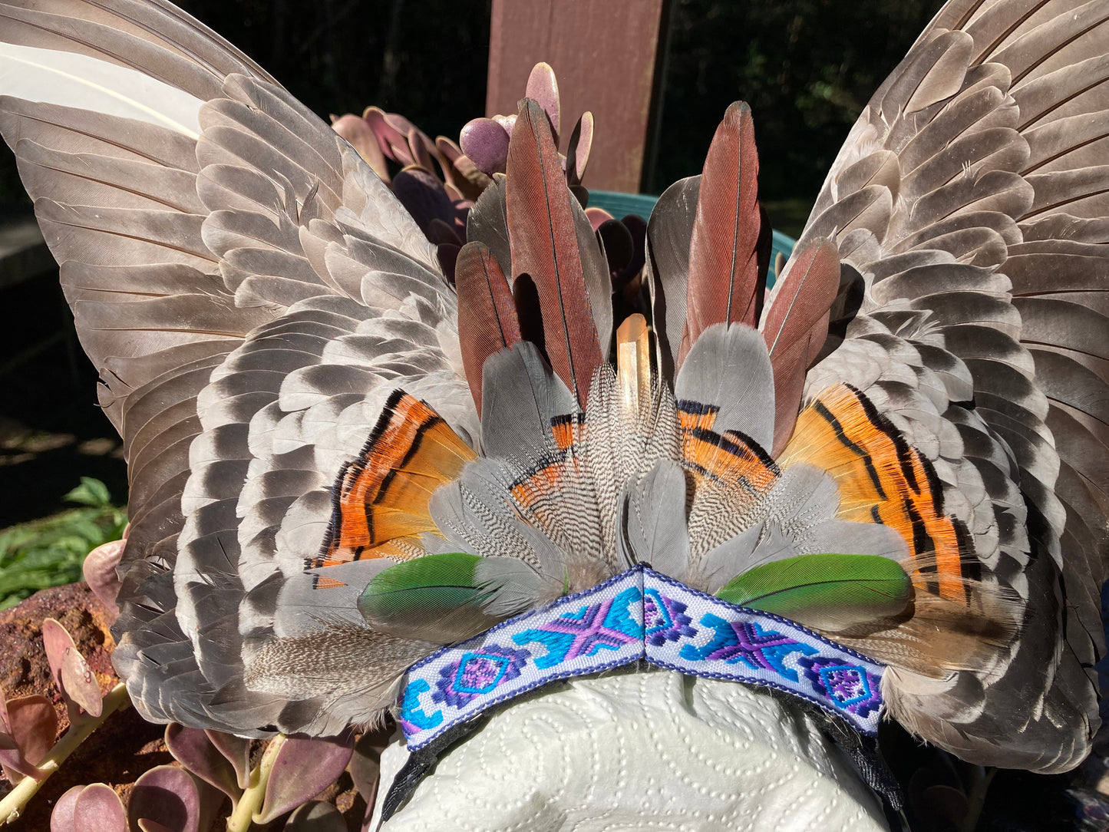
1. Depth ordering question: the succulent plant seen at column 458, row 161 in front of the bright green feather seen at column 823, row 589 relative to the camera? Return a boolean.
False
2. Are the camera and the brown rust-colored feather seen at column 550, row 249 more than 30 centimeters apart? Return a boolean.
True
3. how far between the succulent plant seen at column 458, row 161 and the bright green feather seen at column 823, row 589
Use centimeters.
Roughly 37.6 centimeters.
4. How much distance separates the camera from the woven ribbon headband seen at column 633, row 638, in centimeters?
Roughly 40.6 centimeters.
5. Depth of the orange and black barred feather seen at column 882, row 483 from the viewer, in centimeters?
Roughly 43.1 centimeters.
